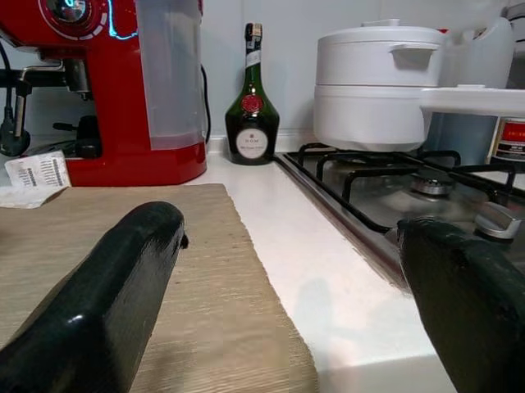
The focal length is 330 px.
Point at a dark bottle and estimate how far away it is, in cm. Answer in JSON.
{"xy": [252, 118], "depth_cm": 58.3}
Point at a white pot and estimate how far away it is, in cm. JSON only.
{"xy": [372, 55], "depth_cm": 45.5}
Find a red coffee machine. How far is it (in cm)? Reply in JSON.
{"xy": [126, 53], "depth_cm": 42.0}
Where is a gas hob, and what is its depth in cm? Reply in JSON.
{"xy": [387, 184], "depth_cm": 44.1}
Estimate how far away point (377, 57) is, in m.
0.454
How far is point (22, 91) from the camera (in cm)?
43.6
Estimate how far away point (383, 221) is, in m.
0.330
